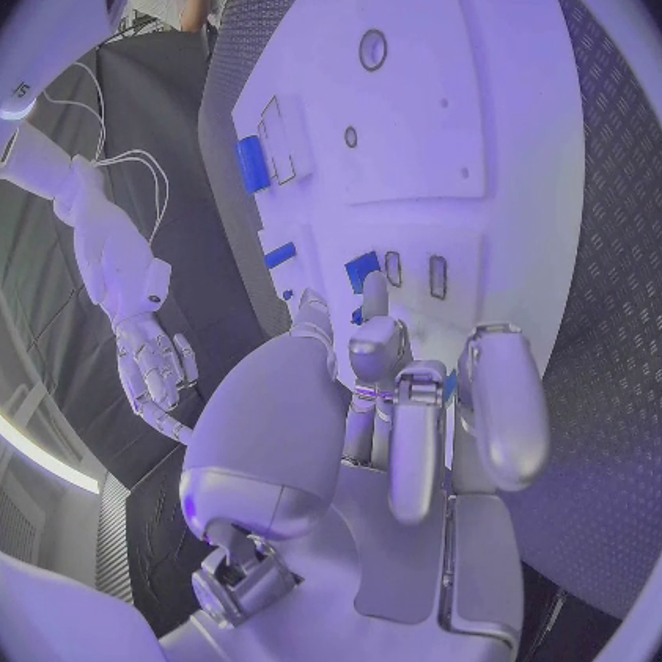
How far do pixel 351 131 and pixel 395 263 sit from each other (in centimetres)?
8.2

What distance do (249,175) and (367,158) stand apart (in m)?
0.170

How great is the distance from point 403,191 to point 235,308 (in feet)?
3.398

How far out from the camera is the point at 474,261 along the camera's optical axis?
10.1cm

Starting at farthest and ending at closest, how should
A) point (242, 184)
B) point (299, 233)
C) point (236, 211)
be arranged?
1. point (236, 211)
2. point (242, 184)
3. point (299, 233)

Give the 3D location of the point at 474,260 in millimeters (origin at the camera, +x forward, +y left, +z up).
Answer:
(100, -78, 32)

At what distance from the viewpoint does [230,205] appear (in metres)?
0.425

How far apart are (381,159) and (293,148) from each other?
0.092 metres

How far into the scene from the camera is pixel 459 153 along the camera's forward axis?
0.268 feet

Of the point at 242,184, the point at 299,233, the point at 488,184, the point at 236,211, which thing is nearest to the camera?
the point at 488,184

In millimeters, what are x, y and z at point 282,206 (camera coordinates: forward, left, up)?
(249, 61, 124)

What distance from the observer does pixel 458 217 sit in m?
0.102

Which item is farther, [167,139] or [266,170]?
[167,139]

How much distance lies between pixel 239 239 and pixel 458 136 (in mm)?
475

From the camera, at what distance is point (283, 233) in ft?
0.850

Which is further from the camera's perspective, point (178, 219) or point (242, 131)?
point (178, 219)

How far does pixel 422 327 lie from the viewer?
0.159 m

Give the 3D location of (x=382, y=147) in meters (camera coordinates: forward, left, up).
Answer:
(0.114, -0.032, 0.092)

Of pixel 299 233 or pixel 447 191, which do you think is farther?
pixel 299 233

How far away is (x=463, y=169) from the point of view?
84 millimetres

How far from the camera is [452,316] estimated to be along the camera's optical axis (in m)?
0.125

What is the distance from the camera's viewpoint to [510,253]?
8.6 centimetres

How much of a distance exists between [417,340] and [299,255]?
15.1 cm
